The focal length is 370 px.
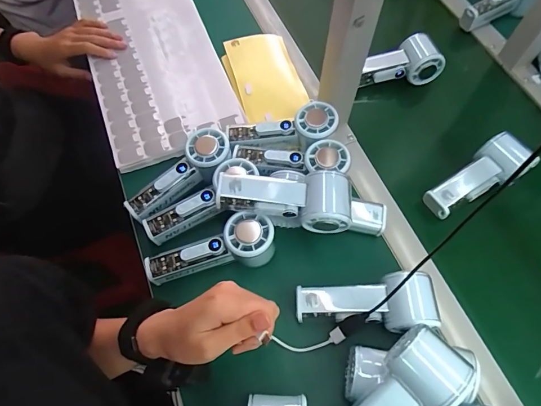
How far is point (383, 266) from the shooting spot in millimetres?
480

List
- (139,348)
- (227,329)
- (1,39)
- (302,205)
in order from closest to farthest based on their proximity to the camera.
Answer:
(227,329), (139,348), (302,205), (1,39)

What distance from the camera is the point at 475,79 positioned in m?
0.681

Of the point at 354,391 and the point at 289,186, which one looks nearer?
the point at 354,391

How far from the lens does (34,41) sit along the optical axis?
2.082 feet

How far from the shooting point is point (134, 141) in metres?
0.543

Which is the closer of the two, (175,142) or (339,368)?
(339,368)

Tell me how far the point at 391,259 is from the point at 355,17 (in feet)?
0.950

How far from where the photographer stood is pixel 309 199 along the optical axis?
416 mm

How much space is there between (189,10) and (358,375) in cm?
61.9

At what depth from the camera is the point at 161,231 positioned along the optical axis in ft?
1.506

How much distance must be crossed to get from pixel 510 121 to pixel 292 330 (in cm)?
53.1

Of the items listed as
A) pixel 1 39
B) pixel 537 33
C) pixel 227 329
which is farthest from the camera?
pixel 1 39

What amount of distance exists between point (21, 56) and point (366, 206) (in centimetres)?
62.8

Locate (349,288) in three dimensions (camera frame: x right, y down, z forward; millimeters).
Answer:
(91, 98, 427)

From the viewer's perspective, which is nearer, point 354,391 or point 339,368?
point 354,391

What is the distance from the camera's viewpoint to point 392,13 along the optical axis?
35.10 inches

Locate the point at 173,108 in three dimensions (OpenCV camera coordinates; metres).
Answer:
(-0.146, -0.142, 0.564)

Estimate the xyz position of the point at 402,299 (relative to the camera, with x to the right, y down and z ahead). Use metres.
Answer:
(0.141, 0.102, 0.396)

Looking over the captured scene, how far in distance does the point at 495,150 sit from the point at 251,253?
14.05 inches

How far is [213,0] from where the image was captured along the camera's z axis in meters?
0.769

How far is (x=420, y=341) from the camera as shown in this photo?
1.065 ft

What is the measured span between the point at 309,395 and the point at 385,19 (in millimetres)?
858
